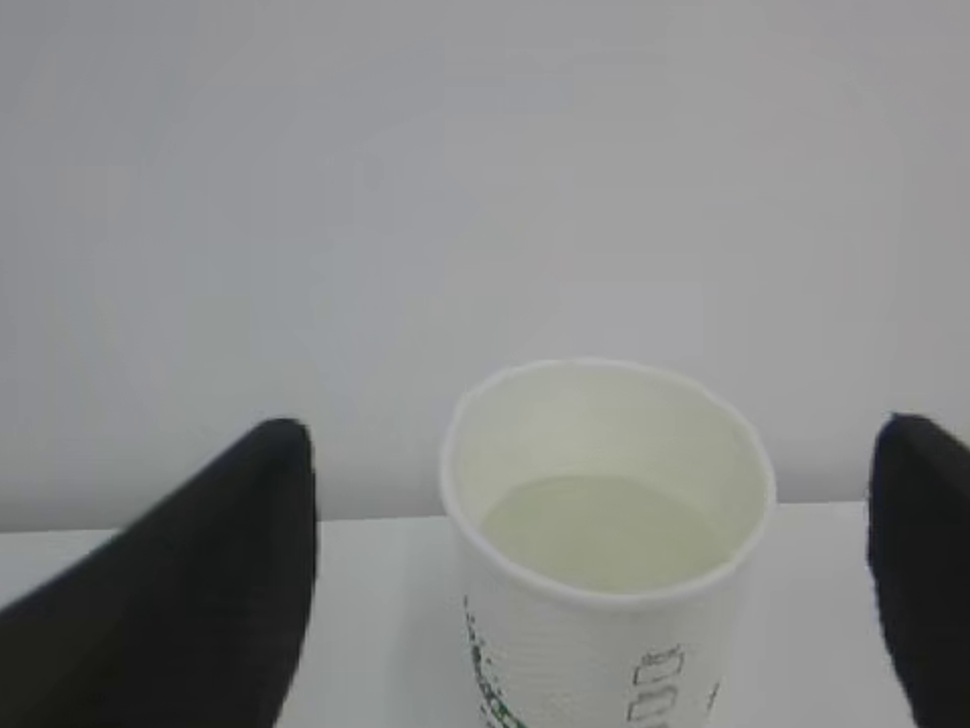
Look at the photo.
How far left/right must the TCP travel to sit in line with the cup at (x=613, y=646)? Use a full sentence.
Measured sideways from the fingers, the position of the cup is 0.6 centimeters to the right.
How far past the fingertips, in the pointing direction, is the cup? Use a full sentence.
In the pointing direction, the distance still to close between the jaws and the cup is 6.7 centimeters.
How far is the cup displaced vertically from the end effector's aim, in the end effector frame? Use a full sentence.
Looking through the wrist camera, the vertical separation between the gripper's forward line and the cup is 8.7 centimeters down.
